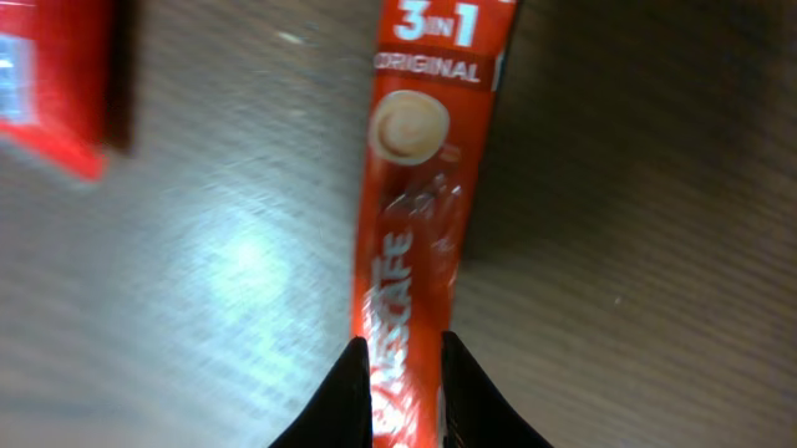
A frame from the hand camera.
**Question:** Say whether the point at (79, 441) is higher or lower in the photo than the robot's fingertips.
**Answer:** Lower.

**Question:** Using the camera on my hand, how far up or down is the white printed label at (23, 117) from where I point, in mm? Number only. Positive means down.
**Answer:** -56

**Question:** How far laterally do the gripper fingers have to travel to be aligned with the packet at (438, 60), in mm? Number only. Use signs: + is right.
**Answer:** +10

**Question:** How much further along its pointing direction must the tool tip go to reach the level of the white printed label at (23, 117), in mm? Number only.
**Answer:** 16

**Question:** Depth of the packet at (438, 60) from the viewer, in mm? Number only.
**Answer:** 89

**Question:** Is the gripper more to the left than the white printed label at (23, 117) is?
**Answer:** No.

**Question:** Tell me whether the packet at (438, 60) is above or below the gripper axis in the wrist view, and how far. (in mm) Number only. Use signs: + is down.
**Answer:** -67

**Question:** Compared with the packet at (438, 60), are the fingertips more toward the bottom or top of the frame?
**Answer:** Bottom.

